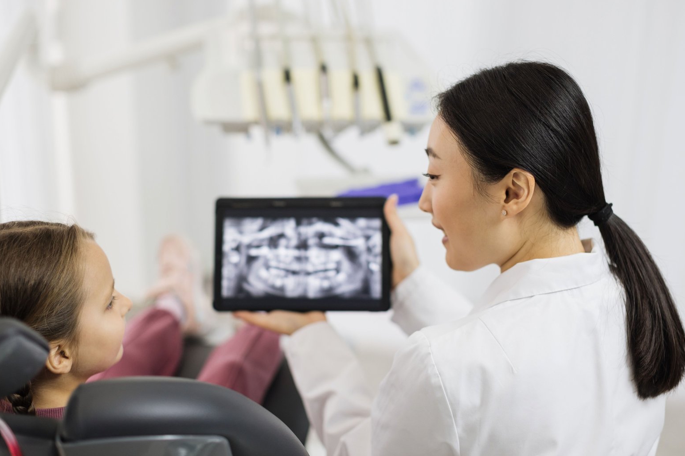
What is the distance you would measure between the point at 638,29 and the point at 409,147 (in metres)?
0.89

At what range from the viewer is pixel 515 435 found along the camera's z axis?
713mm

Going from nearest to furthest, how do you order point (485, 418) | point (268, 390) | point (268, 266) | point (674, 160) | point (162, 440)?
point (162, 440)
point (485, 418)
point (268, 266)
point (268, 390)
point (674, 160)

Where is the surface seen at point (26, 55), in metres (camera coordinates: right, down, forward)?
(-0.79, -0.43, 1.40)

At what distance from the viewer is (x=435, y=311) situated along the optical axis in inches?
44.5

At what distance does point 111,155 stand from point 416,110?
1.78m

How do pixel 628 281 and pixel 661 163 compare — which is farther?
pixel 661 163

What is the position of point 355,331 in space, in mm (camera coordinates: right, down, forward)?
(52, 425, 2287)

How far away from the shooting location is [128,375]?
1.43 meters

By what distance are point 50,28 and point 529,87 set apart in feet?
5.89

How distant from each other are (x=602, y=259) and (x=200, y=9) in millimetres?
2188

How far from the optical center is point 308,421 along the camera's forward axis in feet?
4.75

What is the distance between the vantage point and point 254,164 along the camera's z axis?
2524 millimetres

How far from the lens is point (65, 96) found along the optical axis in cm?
249

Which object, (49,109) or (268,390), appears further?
(49,109)

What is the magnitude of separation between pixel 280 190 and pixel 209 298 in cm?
64

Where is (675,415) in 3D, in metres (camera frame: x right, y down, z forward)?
(0.96, 0.54, 1.62)

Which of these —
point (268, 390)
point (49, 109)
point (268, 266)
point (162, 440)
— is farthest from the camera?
point (49, 109)

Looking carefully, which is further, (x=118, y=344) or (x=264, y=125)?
(x=264, y=125)

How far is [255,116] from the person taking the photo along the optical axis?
1.23 meters

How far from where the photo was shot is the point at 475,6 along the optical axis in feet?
6.89

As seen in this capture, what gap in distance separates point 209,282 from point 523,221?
5.71 feet

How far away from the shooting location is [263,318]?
3.76 ft
